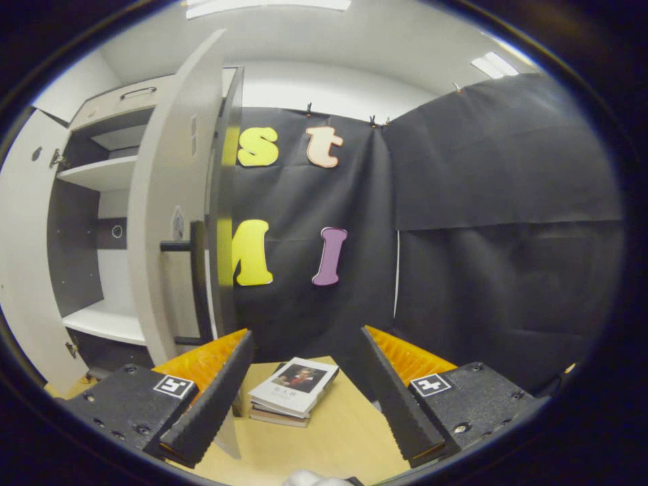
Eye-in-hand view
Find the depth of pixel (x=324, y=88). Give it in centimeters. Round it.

Looks like 100 cm.

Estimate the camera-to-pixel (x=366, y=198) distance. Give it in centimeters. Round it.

About 101 cm.

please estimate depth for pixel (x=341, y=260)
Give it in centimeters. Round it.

Looks like 99 cm.

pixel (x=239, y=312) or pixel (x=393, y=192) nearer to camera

Pixel (x=239, y=312) is the nearer one.

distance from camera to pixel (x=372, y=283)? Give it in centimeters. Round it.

101 cm from the camera.

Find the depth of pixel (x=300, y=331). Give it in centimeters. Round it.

Roughly 95 cm from the viewpoint.

